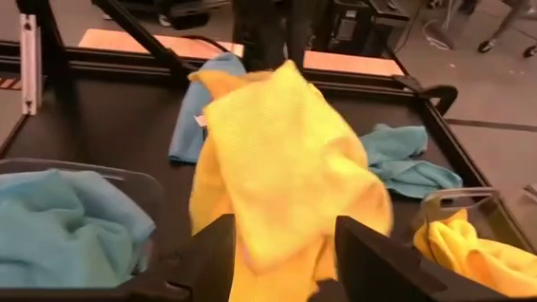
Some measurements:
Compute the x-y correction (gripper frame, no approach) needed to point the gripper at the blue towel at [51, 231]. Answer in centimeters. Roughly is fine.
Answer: 16 cm to the left, 6 cm down
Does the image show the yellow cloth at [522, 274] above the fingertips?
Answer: no
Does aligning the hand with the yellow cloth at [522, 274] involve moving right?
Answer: yes
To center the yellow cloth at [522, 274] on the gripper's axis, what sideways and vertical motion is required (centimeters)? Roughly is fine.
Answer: 21 cm to the right, 12 cm down
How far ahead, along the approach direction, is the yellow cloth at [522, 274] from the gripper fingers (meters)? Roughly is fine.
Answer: 0.12 m
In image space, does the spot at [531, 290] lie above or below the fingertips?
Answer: below
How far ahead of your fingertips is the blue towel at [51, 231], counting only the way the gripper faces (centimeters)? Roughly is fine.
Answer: 10 cm
